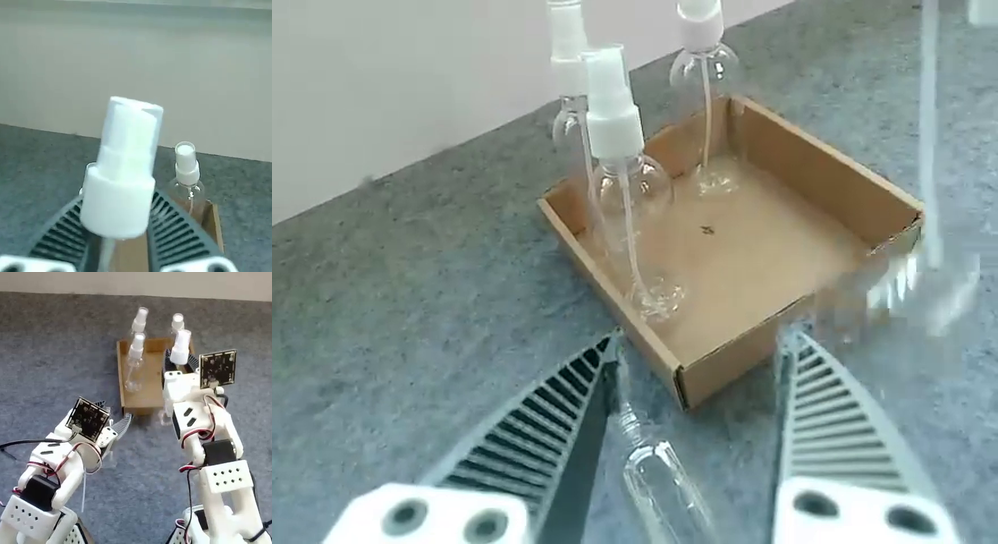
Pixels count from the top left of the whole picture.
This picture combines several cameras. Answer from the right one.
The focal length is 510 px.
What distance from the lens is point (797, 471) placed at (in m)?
0.084

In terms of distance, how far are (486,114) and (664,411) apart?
0.311 m

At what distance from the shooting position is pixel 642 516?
0.732 ft

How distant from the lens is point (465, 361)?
29.4 centimetres

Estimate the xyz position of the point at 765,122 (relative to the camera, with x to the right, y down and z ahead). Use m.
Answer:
(0.083, -0.095, 0.328)

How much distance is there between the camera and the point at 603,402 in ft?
0.395

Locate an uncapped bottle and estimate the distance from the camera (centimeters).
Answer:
[659, 482], 23.1 centimeters

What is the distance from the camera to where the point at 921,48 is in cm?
41.2

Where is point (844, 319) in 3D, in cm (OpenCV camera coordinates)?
(10.9, 2.5, 26.7)

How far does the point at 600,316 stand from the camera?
0.975 ft

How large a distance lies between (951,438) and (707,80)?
21.2 cm

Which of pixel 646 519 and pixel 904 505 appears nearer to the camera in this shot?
pixel 904 505

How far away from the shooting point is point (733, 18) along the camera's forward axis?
0.485 m

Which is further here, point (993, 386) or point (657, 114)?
point (657, 114)

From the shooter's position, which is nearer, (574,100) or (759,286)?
(574,100)

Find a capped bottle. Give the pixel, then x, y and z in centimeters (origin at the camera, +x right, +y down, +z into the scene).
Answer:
(629, 192), at (-0.2, -3.5, 23.1)

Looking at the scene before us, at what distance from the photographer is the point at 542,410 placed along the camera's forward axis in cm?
10.4

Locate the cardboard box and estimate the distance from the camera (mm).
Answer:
(838,192), 300 mm

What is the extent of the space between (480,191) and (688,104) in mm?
180
